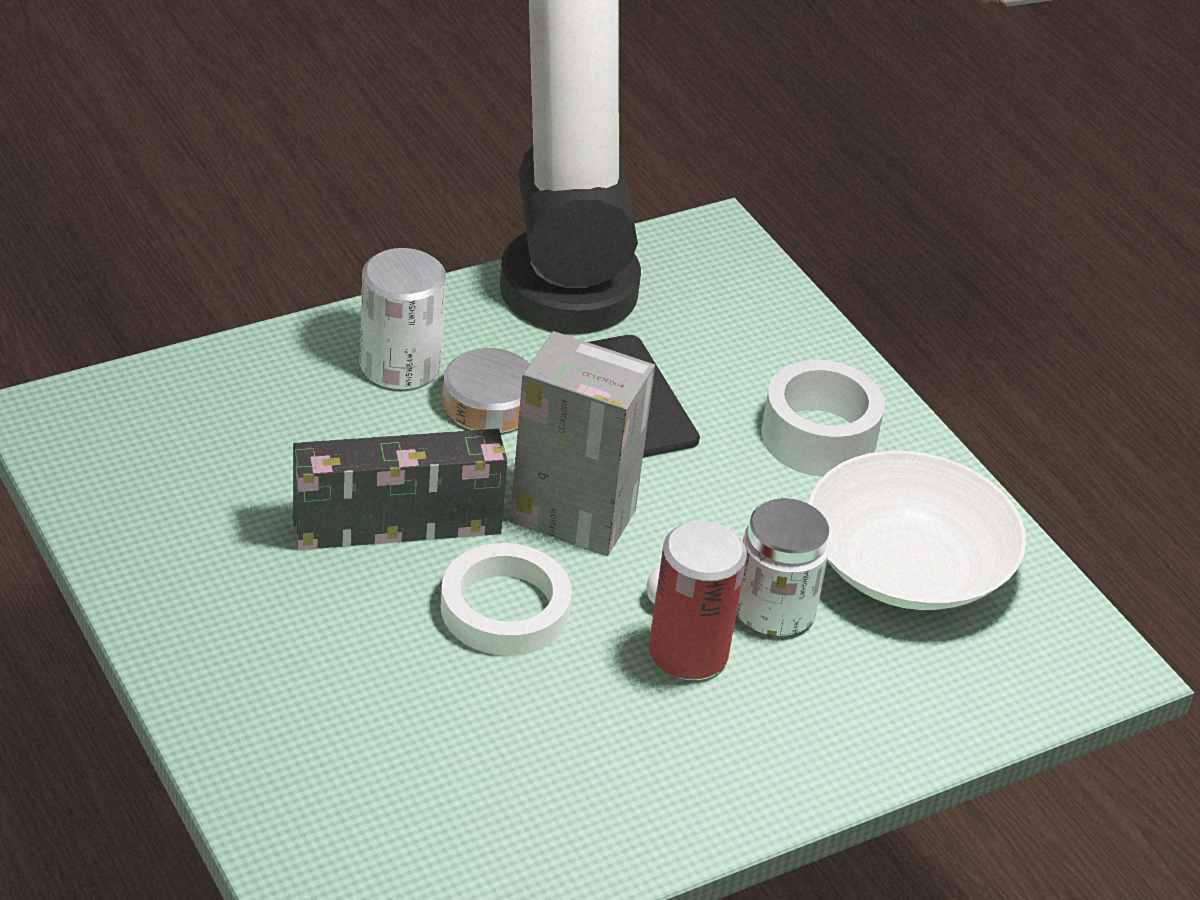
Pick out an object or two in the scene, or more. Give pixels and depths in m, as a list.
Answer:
- can [696, 600]: 1.956 m
- box [398, 488]: 2.068 m

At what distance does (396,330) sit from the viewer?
2207 mm

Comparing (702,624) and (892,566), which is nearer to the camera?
(702,624)

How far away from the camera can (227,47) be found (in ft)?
12.694

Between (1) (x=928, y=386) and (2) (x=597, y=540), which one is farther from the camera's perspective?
(1) (x=928, y=386)

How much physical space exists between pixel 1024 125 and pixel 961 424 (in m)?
0.746

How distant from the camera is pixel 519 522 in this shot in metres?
2.137

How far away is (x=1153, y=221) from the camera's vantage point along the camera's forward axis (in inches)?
147.15

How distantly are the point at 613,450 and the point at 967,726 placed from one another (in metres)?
0.362

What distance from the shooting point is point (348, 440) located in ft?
6.799

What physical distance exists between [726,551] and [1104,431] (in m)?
1.522

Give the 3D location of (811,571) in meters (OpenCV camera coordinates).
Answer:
(0.170, 0.098, 2.018)

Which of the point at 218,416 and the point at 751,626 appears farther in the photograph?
the point at 218,416

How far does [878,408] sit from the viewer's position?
2.221 meters

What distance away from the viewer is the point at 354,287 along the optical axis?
3455 millimetres

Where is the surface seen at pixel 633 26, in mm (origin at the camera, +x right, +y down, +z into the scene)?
(54, -679, 4015)

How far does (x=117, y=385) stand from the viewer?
2.229 meters

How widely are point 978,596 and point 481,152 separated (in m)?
1.823
